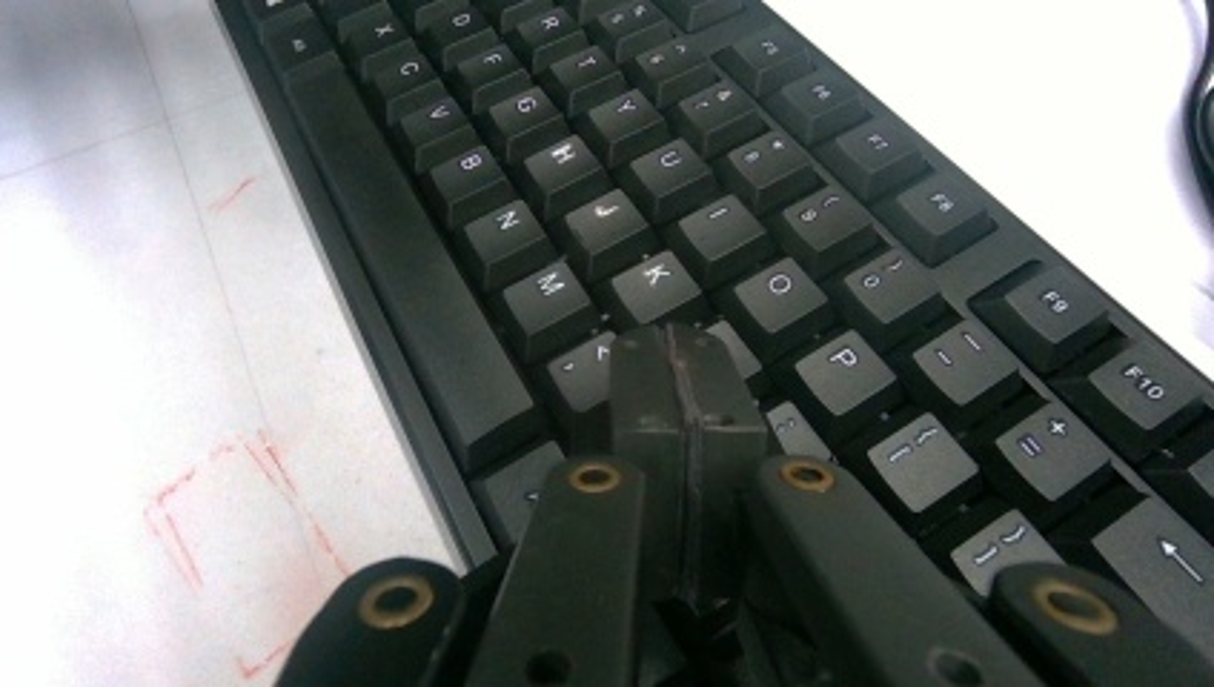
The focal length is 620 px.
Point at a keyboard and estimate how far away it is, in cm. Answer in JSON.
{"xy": [588, 170], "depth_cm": 13.5}
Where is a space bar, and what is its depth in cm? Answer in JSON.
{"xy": [479, 396], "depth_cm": 11.4}
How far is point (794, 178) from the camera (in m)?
0.131
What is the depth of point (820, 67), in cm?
15.1
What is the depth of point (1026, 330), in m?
0.112
